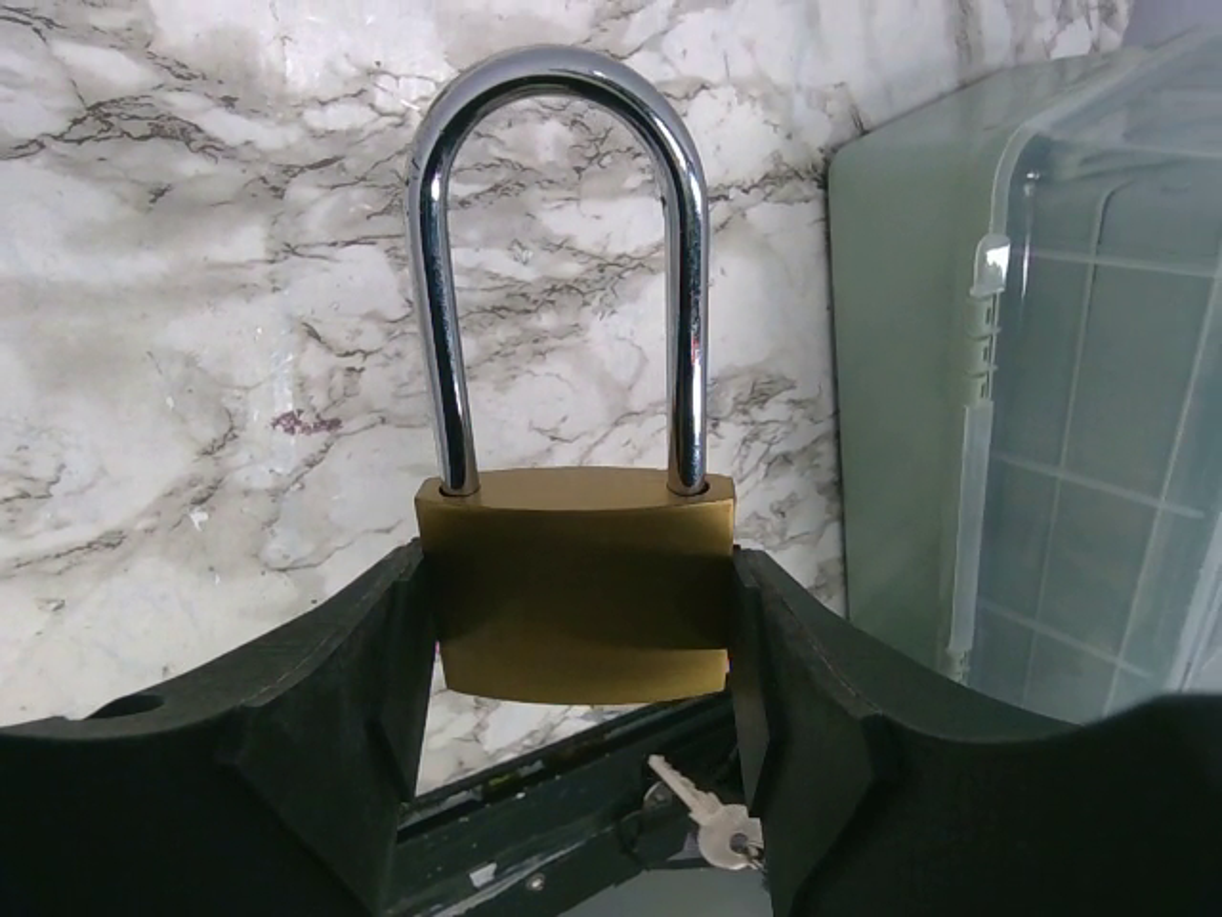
Which of the key at [728, 831] or the steel shackle at [531, 71] would a right-to-left scan of the image pass over second?
The steel shackle.
Suppose wrapping paper unrolled sideways across the frame reached the key at [728, 831] first and the steel shackle at [531, 71] second. Which edge, right or left, did it start at?
Right.
